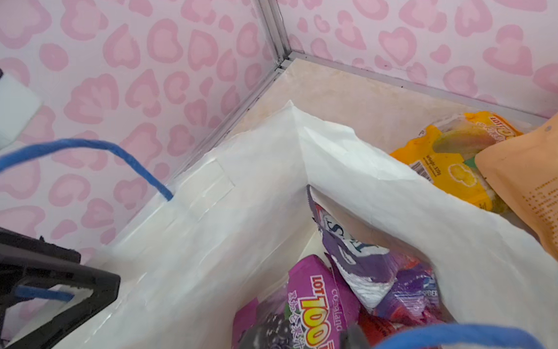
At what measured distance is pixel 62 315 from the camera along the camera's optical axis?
0.193m

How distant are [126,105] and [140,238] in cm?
42.0

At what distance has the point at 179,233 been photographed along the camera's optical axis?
25.1 centimetres

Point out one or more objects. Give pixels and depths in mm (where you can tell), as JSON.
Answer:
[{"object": "yellow packet", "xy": [454, 162], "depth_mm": 408}, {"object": "blue cord handle", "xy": [444, 333]}]

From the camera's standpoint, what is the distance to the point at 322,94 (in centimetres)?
64.3

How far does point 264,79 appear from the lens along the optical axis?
79.4 centimetres

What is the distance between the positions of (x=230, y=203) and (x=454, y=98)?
1.543ft

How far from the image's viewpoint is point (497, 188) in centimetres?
37.6

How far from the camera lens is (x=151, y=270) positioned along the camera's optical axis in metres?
0.248

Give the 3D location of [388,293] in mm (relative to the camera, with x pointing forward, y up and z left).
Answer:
(282, -95, -95)

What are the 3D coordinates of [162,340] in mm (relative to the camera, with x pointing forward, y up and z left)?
(275, -123, 92)

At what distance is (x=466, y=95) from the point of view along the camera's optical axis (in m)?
0.550

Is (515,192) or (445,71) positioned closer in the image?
(515,192)

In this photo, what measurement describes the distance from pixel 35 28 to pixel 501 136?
2.080 ft

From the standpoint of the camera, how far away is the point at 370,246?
0.925 feet

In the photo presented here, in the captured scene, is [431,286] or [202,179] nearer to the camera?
[202,179]

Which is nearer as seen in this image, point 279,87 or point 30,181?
point 30,181

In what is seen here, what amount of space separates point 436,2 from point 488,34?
0.088m
